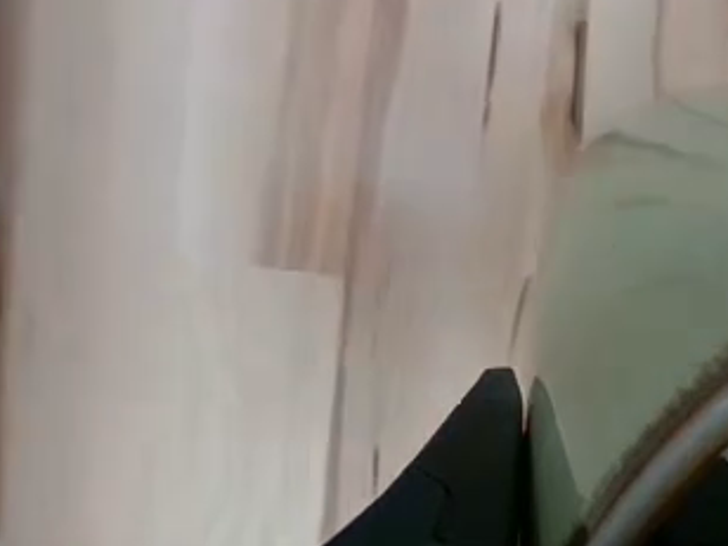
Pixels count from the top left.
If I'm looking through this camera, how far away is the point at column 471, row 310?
Roughly 8 in.
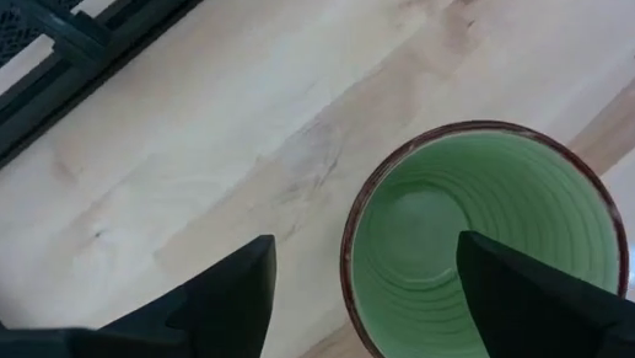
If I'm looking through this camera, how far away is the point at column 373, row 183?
Roughly 5 in.
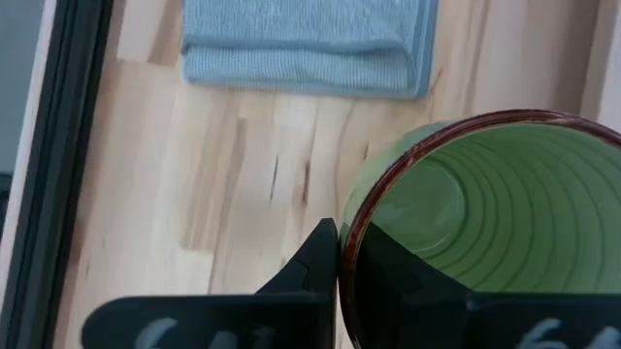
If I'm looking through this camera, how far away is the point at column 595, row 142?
Roughly 3 in.
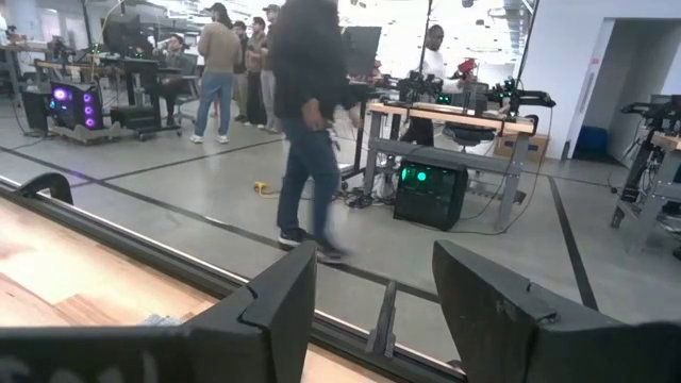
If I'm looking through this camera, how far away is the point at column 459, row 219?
Roughly 115 in.
